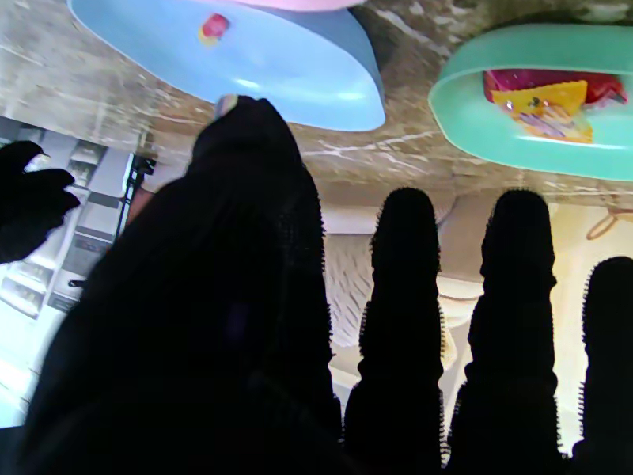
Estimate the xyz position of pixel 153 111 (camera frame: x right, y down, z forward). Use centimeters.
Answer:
(-15.1, -11.8, 42.8)

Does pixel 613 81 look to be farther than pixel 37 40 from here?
No

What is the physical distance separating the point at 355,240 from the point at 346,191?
7.9cm

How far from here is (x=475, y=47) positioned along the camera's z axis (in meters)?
0.155

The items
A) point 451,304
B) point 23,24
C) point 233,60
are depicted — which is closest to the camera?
point 233,60

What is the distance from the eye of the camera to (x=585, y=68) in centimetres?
12.6

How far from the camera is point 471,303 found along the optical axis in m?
0.432

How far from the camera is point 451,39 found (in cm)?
17.5

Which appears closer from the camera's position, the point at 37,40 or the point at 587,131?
the point at 587,131

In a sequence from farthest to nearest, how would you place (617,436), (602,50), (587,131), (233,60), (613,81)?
(233,60) > (587,131) > (613,81) > (602,50) > (617,436)

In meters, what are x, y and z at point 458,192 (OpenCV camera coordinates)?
(0.164, -0.051, 0.479)

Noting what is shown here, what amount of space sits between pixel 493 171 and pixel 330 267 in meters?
0.315

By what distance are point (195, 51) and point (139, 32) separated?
0.029m

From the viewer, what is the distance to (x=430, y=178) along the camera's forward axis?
44.7 cm

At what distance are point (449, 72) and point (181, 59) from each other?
5.99 inches

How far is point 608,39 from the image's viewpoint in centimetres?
12.8

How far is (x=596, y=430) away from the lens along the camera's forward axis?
88 mm

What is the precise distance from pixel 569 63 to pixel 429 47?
0.070m

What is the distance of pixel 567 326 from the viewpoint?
1.203 ft

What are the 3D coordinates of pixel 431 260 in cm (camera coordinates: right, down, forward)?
(3.2, 0.6, 11.5)

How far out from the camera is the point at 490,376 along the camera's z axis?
102 millimetres

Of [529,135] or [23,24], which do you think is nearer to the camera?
[529,135]

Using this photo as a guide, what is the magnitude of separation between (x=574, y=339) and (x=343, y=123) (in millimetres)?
285
